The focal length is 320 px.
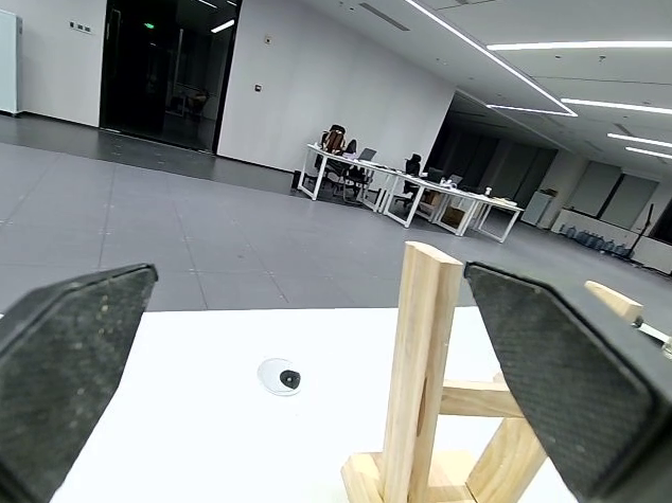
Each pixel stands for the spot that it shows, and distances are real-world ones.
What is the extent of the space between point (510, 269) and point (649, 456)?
0.137ft

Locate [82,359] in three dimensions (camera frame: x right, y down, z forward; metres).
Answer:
(-0.053, 0.023, 0.065)

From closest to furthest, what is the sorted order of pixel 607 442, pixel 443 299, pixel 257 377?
pixel 607 442
pixel 443 299
pixel 257 377

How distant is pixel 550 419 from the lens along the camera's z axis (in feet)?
0.209

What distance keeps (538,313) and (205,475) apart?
0.304 meters

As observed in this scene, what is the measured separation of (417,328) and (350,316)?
400 millimetres

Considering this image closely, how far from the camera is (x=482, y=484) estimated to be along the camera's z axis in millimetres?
274

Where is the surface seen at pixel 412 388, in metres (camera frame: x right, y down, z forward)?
(0.051, 0.090, 0.208)

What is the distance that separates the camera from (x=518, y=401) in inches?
2.88

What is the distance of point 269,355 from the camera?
42.9 cm

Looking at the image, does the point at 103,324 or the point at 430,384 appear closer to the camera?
the point at 103,324

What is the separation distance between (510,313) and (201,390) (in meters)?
0.354

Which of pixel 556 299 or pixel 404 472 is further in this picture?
pixel 404 472

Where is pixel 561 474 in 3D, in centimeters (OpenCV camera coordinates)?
(4.4, 4.3, 6.1)

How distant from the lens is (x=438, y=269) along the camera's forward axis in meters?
0.182

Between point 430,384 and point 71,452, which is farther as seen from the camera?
point 430,384

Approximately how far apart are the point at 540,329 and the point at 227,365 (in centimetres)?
38.6

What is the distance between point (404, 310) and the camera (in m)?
0.216

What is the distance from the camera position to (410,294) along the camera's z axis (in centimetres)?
20.8

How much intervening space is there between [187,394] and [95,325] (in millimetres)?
314

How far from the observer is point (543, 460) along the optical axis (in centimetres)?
24.3

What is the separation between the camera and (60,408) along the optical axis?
0.192 ft

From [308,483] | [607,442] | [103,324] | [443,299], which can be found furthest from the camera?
[308,483]
